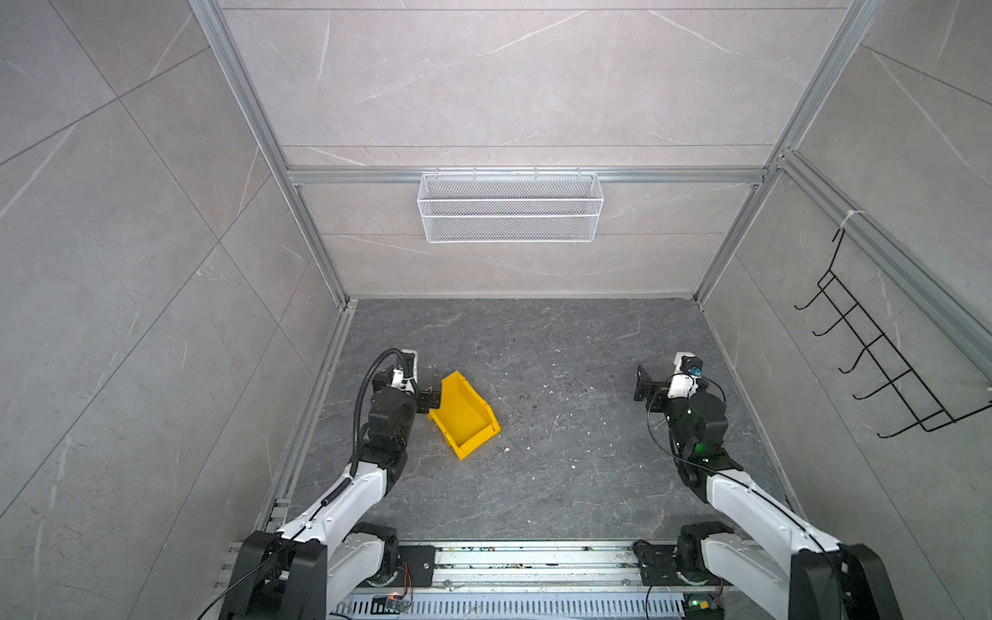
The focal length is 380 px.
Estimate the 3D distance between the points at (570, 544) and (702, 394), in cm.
41.0
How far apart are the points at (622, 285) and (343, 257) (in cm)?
88.9
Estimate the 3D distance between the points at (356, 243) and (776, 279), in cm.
114.2
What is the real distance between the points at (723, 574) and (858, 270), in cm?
63.2
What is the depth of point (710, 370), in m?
1.058
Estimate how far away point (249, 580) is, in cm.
41.0
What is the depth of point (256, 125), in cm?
83.1
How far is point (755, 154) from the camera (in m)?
0.920
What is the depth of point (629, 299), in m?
1.247
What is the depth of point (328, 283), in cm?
118.5
